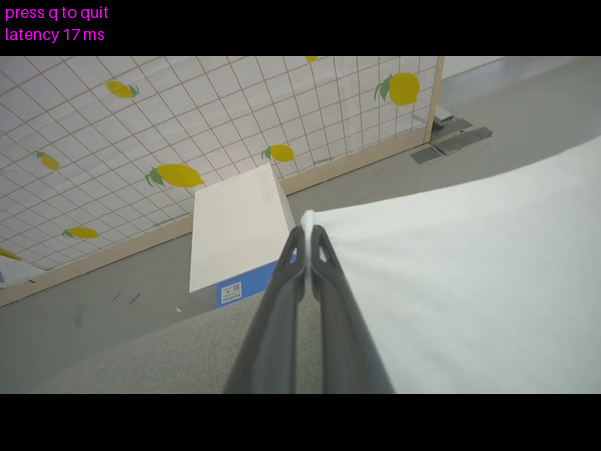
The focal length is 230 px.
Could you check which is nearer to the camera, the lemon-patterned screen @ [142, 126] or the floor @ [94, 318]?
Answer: The lemon-patterned screen.
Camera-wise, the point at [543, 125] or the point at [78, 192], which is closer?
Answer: The point at [78, 192].
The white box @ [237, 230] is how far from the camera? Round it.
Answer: 52 centimetres.
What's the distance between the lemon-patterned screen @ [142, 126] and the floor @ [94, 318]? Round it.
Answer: 61 centimetres.
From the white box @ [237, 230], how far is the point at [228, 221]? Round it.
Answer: 4 centimetres.
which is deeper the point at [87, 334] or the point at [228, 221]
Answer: The point at [87, 334].
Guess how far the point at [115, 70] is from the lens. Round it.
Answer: 39 centimetres.
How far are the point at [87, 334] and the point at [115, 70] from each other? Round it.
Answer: 72 centimetres.
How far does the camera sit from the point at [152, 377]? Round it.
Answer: 17 centimetres.
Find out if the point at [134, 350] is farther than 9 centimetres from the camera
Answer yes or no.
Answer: Yes.
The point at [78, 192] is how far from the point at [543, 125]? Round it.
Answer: 129 centimetres.
